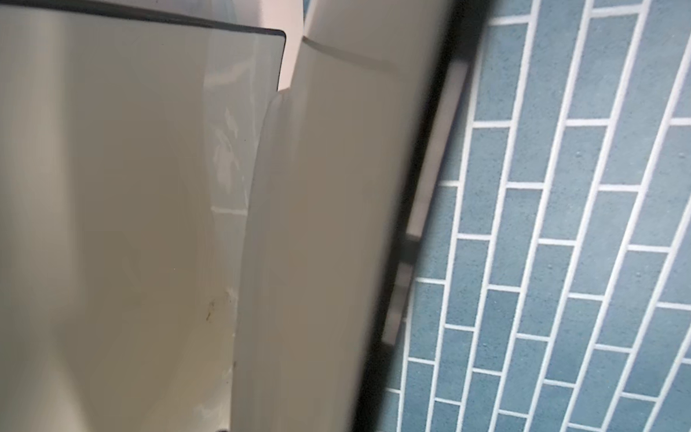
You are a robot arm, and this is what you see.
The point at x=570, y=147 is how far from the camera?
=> 46.1 cm.
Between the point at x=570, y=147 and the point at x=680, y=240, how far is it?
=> 14.2 cm.
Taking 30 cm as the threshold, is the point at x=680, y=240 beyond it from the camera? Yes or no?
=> Yes.
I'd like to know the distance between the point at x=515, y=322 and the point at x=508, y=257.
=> 8.7 cm.
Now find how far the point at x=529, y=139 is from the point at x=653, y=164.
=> 11.0 cm.
